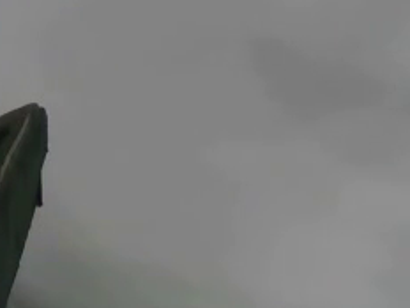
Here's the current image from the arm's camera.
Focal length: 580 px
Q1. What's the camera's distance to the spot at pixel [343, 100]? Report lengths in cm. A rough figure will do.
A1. 24

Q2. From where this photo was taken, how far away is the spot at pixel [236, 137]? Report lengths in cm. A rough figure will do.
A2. 29

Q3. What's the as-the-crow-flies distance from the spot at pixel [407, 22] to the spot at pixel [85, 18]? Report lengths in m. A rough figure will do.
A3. 0.14

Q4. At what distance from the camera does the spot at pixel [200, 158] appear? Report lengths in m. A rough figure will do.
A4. 0.31

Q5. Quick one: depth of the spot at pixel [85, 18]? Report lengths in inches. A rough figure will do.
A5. 10

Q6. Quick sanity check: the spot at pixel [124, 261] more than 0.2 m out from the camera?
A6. yes

